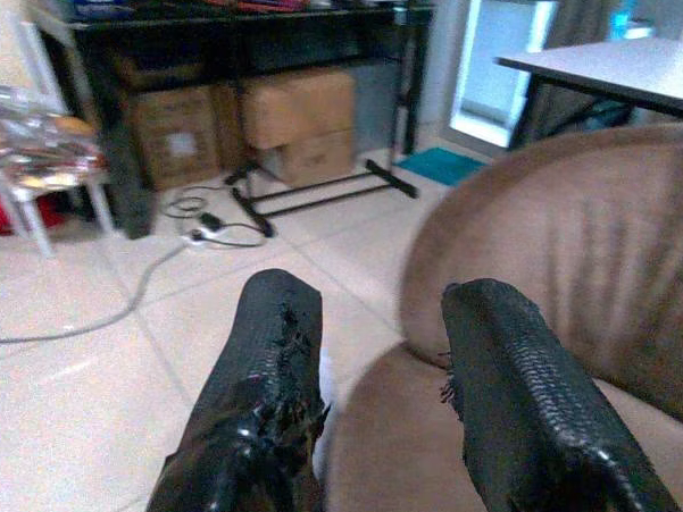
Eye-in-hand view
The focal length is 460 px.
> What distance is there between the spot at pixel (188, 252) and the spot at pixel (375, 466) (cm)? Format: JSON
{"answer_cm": 112.8}
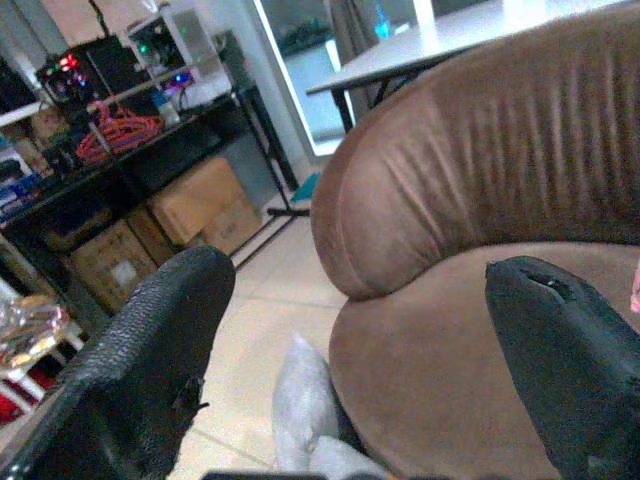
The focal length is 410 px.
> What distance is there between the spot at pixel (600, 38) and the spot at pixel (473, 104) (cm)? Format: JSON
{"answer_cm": 21.0}
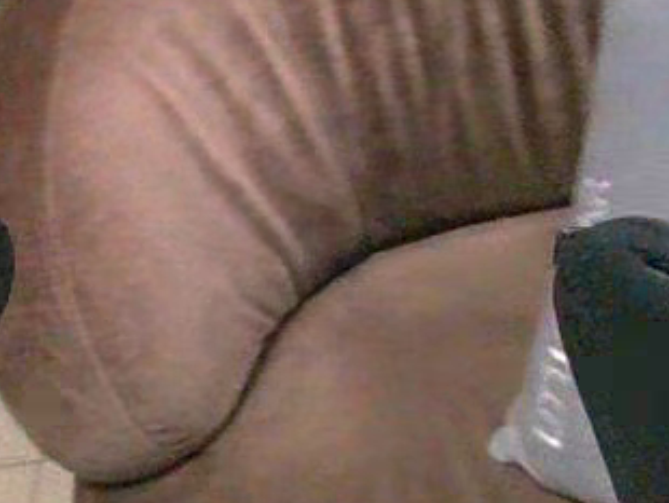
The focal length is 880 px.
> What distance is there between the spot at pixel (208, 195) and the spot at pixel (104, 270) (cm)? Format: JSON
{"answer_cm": 10.8}
